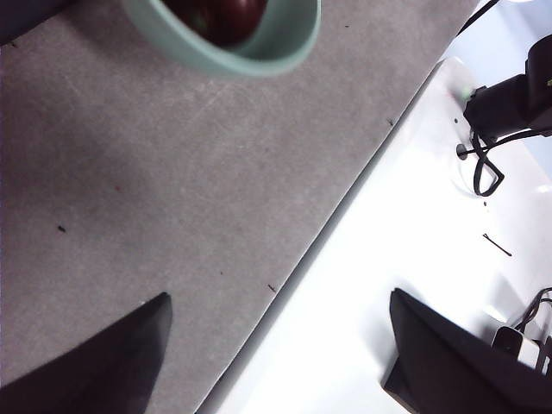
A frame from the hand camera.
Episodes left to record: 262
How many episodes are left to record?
262 episodes
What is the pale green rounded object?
A bowl
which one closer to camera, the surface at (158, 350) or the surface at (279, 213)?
the surface at (158, 350)
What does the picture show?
A tilted wrist-camera view of a grey surface with a pale green bowl holding something dark red, dark gripper fingers at the bottom, and a white area with black devices and cables on the right.
